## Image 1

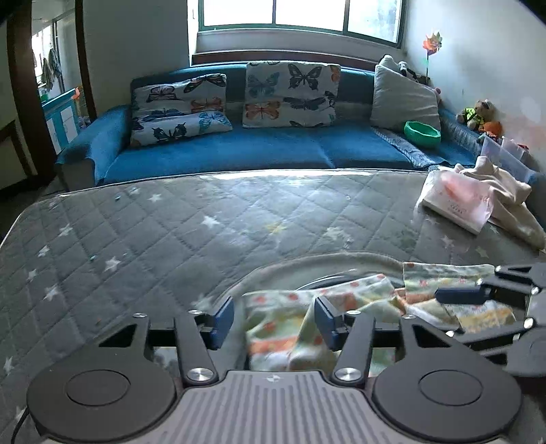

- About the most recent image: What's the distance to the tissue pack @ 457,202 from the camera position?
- 33.4cm
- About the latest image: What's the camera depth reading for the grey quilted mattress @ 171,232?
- 31.3cm
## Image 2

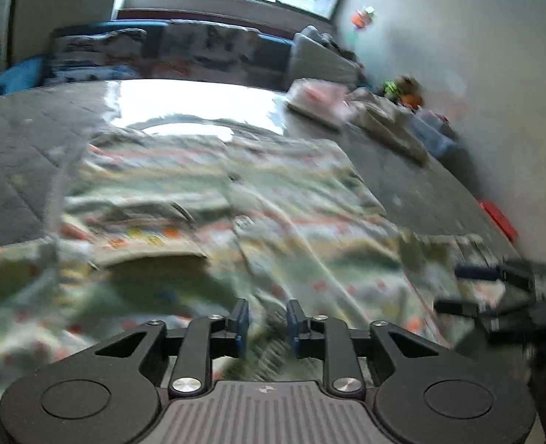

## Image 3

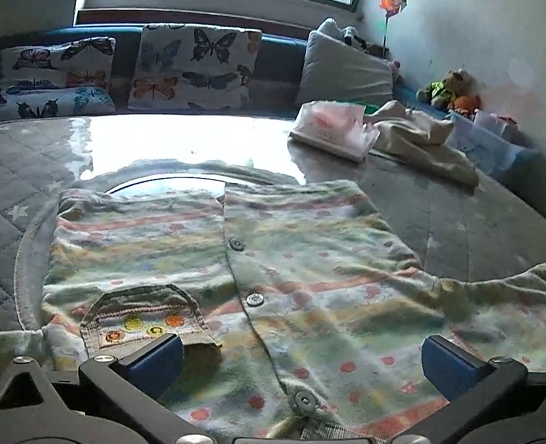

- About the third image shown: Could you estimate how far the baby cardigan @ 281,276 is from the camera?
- 30.1cm
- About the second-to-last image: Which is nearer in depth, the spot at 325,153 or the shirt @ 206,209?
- the shirt @ 206,209
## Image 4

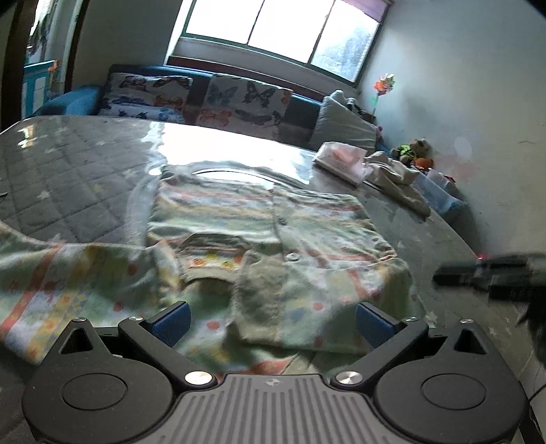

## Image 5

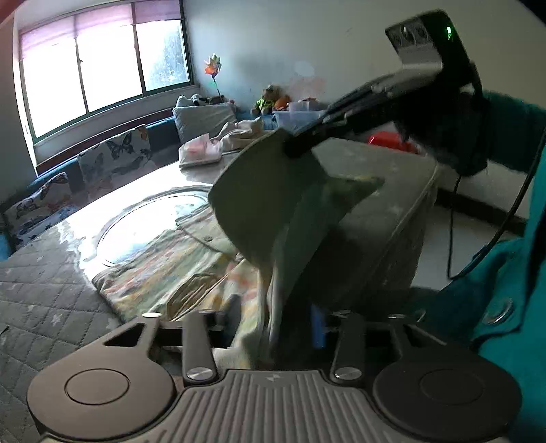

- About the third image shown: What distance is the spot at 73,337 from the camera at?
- 20.3cm
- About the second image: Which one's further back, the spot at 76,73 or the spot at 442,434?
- the spot at 76,73
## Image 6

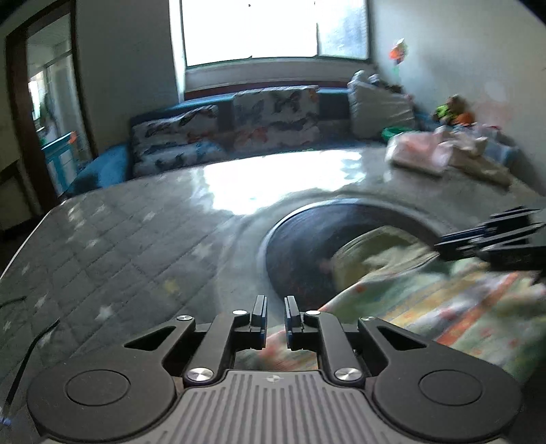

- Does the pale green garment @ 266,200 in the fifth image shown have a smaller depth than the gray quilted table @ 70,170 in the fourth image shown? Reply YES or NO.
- YES
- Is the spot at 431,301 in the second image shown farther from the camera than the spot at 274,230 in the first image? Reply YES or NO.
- NO
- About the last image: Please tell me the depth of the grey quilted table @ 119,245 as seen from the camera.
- 30.6cm
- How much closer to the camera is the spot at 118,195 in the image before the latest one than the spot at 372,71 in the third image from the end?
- 191.6cm
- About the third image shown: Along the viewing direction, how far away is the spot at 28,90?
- 136.0cm
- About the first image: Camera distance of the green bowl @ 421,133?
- 130.0cm
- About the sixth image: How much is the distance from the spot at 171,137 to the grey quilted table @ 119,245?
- 145.9cm
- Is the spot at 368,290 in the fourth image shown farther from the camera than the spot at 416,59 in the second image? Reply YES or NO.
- NO
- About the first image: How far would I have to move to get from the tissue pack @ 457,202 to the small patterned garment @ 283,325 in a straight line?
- 33.9cm
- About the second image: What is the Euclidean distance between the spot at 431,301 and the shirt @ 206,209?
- 23.2cm
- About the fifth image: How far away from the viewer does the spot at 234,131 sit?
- 79.5cm
